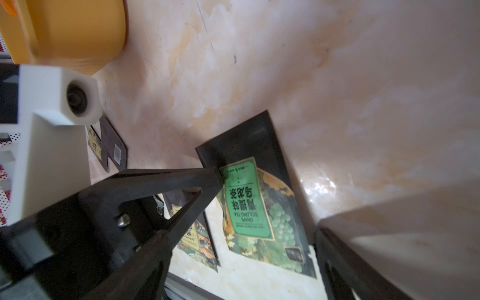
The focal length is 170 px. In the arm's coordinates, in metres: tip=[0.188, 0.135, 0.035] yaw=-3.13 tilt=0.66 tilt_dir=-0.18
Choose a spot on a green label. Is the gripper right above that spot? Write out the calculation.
Green label: pixel (249, 202)
Spot straight below the gripper: (267, 214)
Gap right in the picture ≈ -0.015 m
Gap up in the picture ≈ 0.002 m
Picture right, in the arm's axes = (cos(yaw), sin(yaw)) = (cos(-3.13), sin(-3.13)) = (-1.000, -0.012)
Picture up, in the arm's axes = (-sin(yaw), cos(yaw)) = (0.012, -1.000)
Move = gap right · picture right + gap up · picture up = -0.015 · (-1.000, -0.012) + 0.002 · (0.012, -1.000) = (0.015, -0.002) m
Target = tip + move = (0.188, 0.135) + (0.015, -0.002) = (0.203, 0.133) m
Length of the move = √(0.015² + (-0.002)²) = 0.015 m
Lined up (within 0.02 m)? 0.015 < 0.02, so yes
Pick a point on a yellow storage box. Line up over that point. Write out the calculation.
Yellow storage box: pixel (77, 31)
Spot straight below the gripper: (267, 214)
Gap right in the picture ≈ -0.145 m
Gap up in the picture ≈ 0.114 m
Picture right, in the arm's axes = (cos(yaw), sin(yaw)) = (cos(-3.13), sin(-3.13)) = (-1.000, -0.012)
Picture up, in the arm's axes = (-sin(yaw), cos(yaw)) = (0.012, -1.000)
Move = gap right · picture right + gap up · picture up = -0.145 · (-1.000, -0.012) + 0.114 · (0.012, -1.000) = (0.146, -0.112) m
Target = tip + move = (0.188, 0.135) + (0.146, -0.112) = (0.334, 0.023) m
Length of the move = √(0.146² + (-0.112)²) = 0.184 m
Lined up before moving (within 0.02 m)? 0.184 ≥ 0.02, so no
